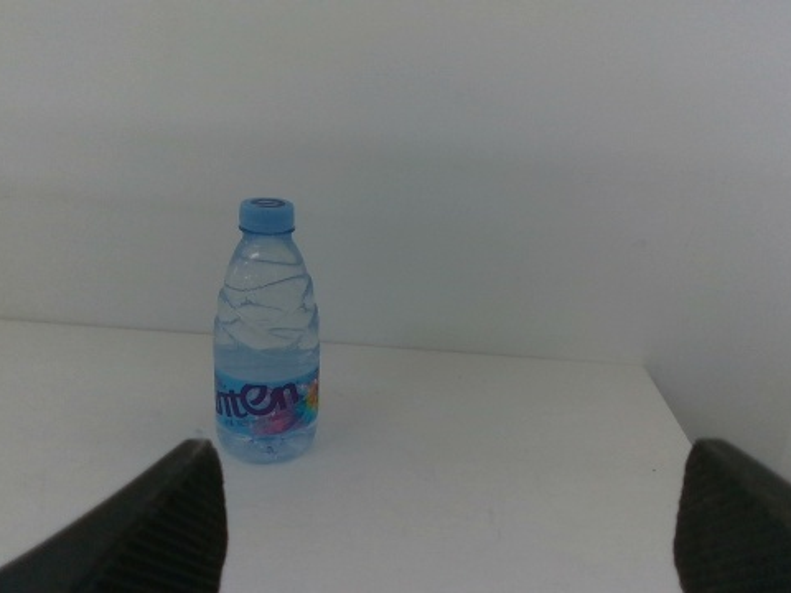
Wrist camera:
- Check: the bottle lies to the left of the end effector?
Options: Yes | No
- Yes
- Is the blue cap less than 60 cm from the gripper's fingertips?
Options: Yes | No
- Yes
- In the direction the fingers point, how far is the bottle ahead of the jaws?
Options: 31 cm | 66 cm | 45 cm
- 31 cm
